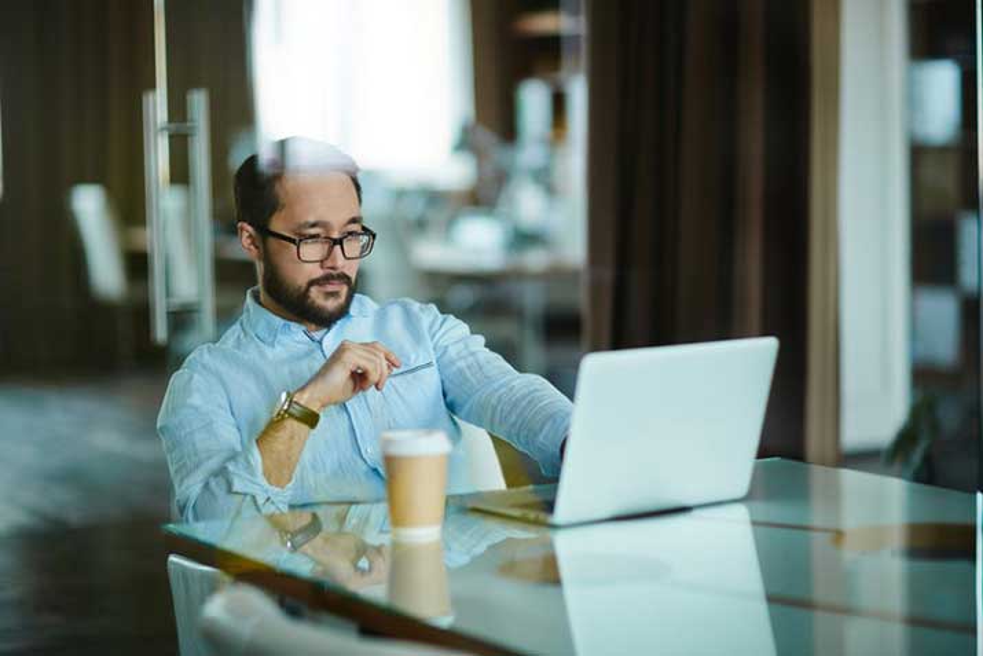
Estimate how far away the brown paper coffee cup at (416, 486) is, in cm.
400.3
